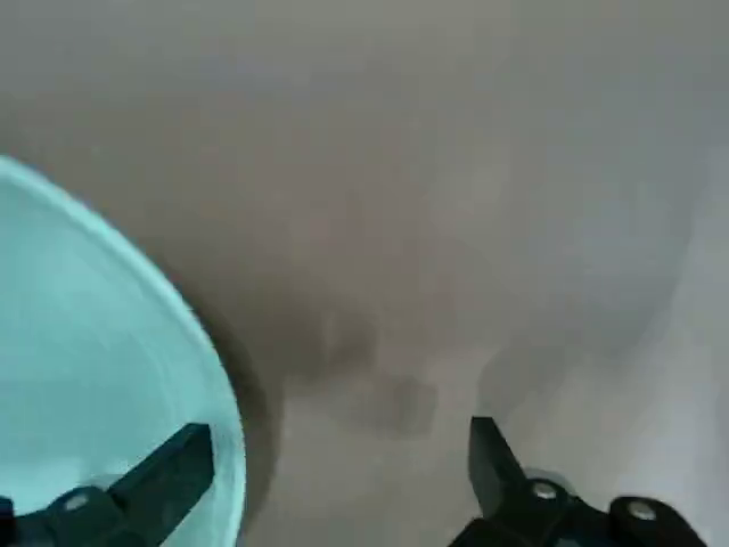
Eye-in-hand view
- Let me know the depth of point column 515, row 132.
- Point column 515, row 132 lies at roughly 14.2 centimeters from the camera.
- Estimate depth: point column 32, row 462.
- Point column 32, row 462 is at a depth of 14.3 centimeters.
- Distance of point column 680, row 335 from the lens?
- The image puts point column 680, row 335 at a depth of 17.3 centimeters.
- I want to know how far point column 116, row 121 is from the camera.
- The camera sees point column 116, row 121 at a depth of 12.3 centimeters.
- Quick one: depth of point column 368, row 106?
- The distance between the lens and point column 368, row 106 is 13.1 centimeters.
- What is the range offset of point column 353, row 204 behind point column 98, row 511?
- Point column 353, row 204 is farther from the camera than point column 98, row 511 by 5.1 centimeters.
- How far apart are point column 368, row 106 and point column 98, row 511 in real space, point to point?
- Point column 368, row 106 and point column 98, row 511 sit about 12.1 centimeters from each other.
